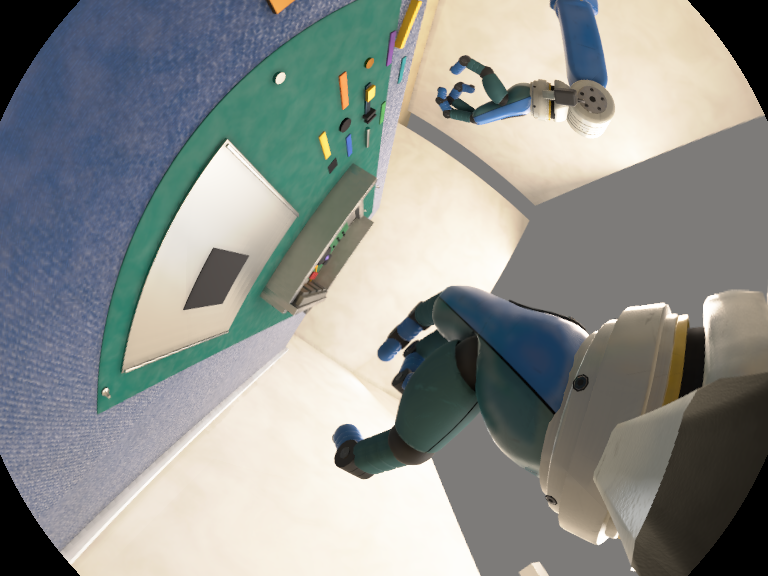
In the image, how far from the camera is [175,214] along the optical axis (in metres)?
0.28

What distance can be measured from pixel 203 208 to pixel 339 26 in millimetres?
412

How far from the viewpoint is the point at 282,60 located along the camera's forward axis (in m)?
0.26

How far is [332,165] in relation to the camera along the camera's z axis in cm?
75.1

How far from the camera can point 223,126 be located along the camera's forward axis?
0.27 m

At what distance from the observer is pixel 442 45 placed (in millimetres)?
1815

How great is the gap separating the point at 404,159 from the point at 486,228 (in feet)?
5.08

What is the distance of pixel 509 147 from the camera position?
2788mm

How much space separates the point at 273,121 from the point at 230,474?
1382mm

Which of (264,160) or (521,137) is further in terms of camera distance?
(521,137)

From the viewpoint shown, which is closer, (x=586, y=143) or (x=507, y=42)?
(x=507, y=42)

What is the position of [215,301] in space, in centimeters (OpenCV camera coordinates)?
(-44.2, 3.5, 56.0)

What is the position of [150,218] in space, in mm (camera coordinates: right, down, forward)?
(-334, -99, 241)

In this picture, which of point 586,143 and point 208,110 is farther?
point 586,143

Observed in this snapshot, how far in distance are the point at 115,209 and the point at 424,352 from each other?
386mm

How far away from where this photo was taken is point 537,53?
50.53 inches

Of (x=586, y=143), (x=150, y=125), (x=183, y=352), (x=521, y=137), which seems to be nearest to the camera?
(x=150, y=125)

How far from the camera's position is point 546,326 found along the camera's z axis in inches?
2.39

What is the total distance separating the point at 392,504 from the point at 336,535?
56.8cm

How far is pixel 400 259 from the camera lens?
10.885ft

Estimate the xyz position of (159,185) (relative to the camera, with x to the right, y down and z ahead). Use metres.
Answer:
(-0.305, -0.139, 0.226)

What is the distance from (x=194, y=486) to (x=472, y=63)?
59.75 inches

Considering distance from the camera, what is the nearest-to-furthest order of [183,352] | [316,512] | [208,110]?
1. [208,110]
2. [183,352]
3. [316,512]
